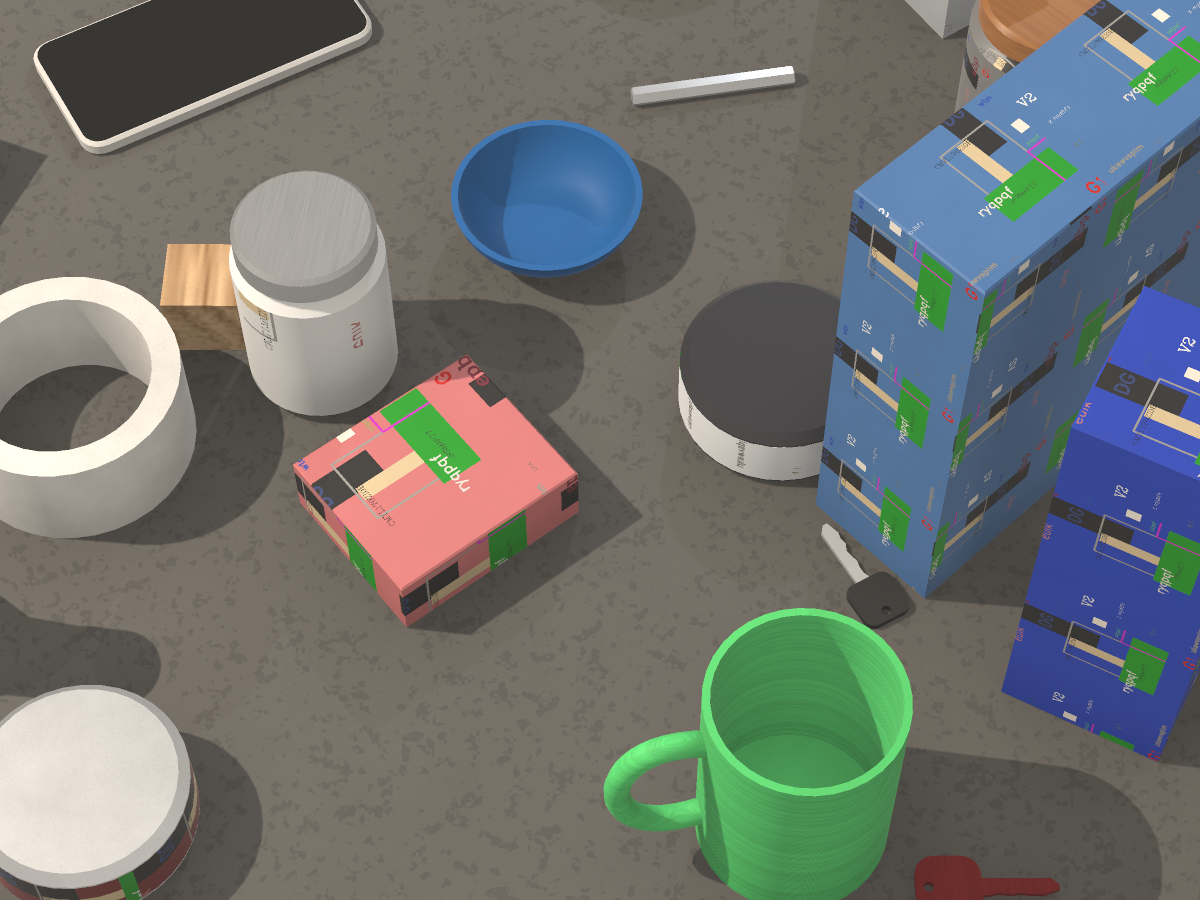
Q1. What is the distance between the camera and the cube at (201,298)? Report lengths in centimetres. Leave out the unit.
A1. 111.6

Q2. How far from the camera would you say the bowl at (546,197) is? Report lengths in centimetres. Leave out the unit.
A2. 118.1

Q3. Which one's nearer, the key at (867,587) or the spot at pixel (278,11)?
A3. key at (867,587)

Q4. How far does the phone at (186,60) lie from the point of view of this shot? Report lengths in centimetres. Leave out the unit.
A4. 122.1

Q5. Length of the straight line joining the key at (867,587) and the bowl at (546,197)? Report lengths in centimetres. Leave out the unit.
A5. 24.3

